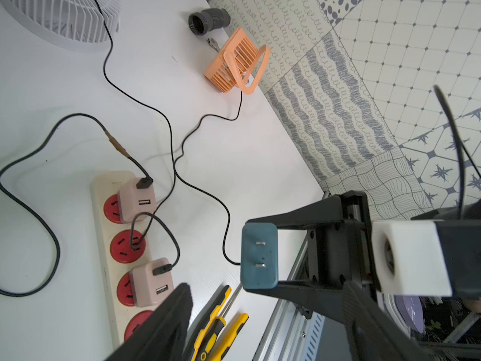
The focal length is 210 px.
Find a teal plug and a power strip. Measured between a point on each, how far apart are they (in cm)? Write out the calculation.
Teal plug: at (259, 267), depth ≈ 14.8 cm
Power strip: at (108, 182), depth ≈ 25.4 cm
Gap in the image plane ≈ 19.8 cm
Depth gap = 25.4 - 14.8 = 10.6 cm
Total distance = sqrt(gap in the image plane^2 + depth gap^2) = sqrt(19.8^2 + 10.6^2) = 22.5 cm
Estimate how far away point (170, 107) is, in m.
0.39
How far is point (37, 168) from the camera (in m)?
0.23
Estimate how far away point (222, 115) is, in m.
0.48
